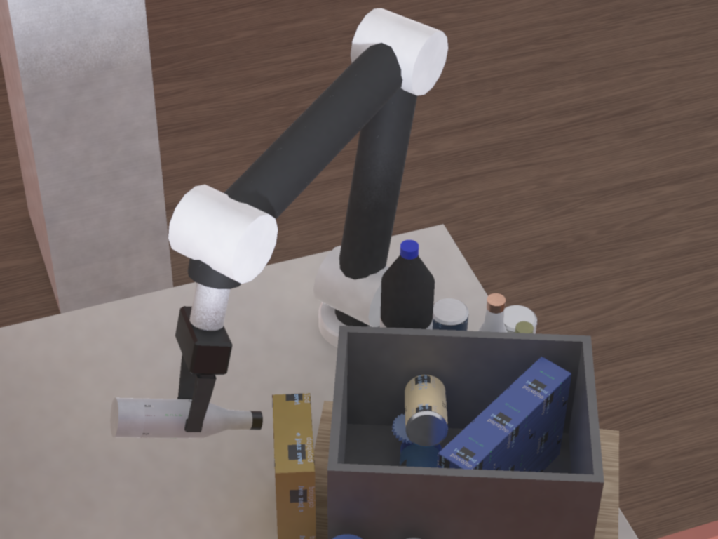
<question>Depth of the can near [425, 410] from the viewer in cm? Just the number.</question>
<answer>236</answer>
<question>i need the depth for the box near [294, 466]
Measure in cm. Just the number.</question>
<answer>222</answer>
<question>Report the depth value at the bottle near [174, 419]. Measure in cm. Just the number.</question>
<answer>231</answer>
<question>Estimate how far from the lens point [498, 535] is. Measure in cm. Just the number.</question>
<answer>228</answer>
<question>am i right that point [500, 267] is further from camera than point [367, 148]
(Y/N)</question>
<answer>Y</answer>
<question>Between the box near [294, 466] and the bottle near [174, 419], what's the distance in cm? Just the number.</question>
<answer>21</answer>
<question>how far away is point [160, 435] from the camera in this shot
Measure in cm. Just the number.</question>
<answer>231</answer>
